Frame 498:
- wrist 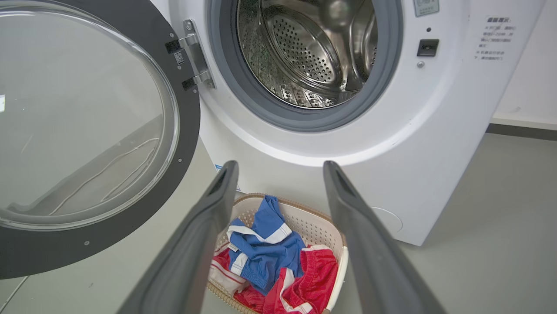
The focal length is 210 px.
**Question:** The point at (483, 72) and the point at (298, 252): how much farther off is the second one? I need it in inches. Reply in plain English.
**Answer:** Just about 9.7 in.

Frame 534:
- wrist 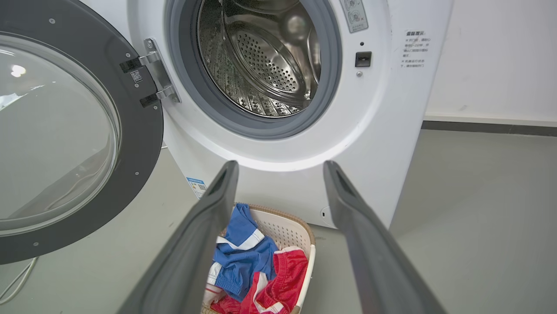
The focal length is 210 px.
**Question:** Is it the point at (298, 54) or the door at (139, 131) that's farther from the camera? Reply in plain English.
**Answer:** That's the point at (298, 54).

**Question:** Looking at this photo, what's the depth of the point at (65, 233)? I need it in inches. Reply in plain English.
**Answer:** Looks like 15.8 in.

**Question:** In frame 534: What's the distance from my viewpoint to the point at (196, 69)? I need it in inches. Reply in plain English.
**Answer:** 19.0 in from the camera.

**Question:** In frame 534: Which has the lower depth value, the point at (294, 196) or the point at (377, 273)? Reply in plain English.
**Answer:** The point at (377, 273), by the look of it.

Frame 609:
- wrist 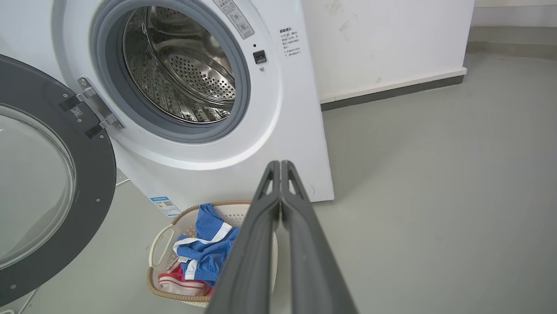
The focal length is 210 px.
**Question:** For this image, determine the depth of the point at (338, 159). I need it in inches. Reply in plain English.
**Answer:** It's about 32.8 in away.

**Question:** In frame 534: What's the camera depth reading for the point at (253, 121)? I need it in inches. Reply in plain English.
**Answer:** That's 20.1 in.

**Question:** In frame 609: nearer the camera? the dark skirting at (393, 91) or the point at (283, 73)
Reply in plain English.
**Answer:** The point at (283, 73) is the nearer one.

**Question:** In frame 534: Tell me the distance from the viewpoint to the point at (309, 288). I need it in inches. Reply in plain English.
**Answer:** The point at (309, 288) sits about 20.7 in away.

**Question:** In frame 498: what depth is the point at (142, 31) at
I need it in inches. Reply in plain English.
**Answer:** Roughly 14.1 in from the viewpoint.

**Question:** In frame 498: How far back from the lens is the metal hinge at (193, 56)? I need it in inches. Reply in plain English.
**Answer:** Somewhere near 17.5 in.

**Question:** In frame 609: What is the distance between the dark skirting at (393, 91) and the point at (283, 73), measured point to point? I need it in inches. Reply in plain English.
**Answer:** ~32.7 in

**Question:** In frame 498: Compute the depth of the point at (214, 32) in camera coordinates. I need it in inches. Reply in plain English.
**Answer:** Estimated at 15.9 in.

